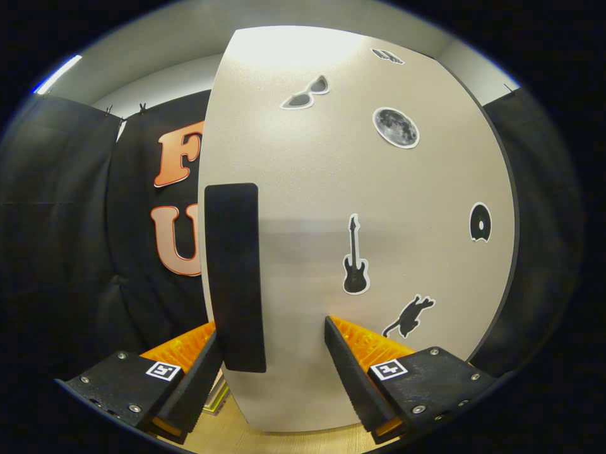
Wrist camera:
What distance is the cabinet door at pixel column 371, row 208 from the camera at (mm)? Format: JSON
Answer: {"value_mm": 145}
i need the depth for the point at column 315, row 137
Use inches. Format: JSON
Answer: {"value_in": 5.6}
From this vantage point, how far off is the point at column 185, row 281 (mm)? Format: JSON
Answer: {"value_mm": 628}
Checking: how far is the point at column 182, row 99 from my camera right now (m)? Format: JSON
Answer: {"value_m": 0.643}
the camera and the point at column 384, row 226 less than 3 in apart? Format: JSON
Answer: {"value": false}
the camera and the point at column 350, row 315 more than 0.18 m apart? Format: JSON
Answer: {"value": false}
